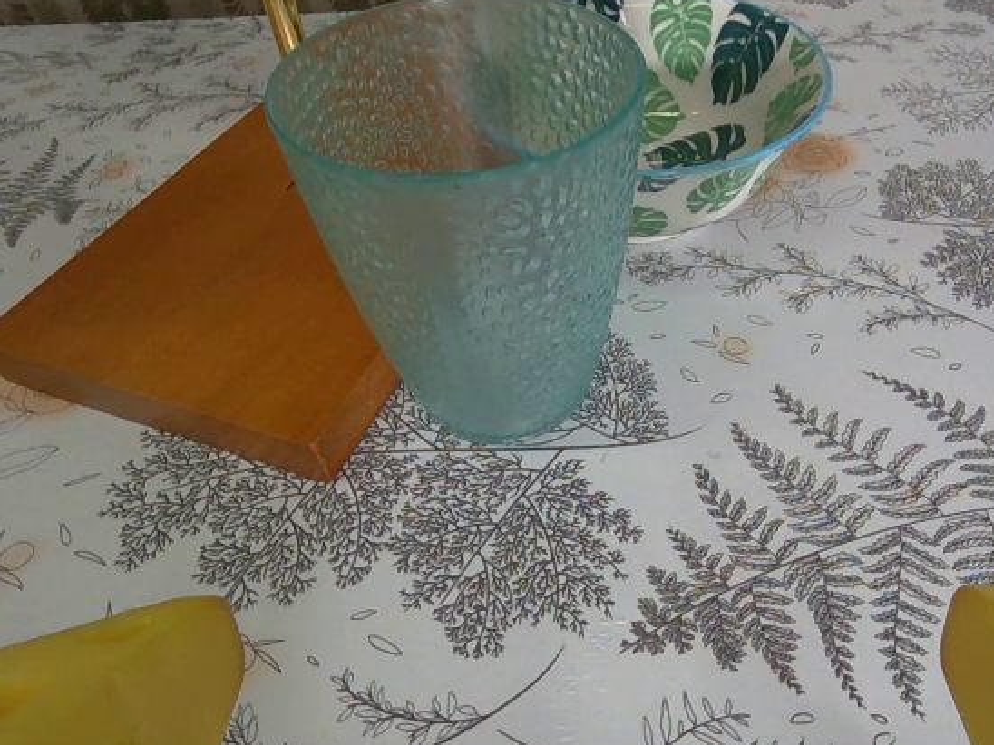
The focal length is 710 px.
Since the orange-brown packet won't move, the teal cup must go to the left in the image to meet it.
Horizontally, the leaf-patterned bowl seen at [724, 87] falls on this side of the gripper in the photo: right
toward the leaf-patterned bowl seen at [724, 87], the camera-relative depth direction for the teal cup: farther
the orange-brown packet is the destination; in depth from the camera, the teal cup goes farther
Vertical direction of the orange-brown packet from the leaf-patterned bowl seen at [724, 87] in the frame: down
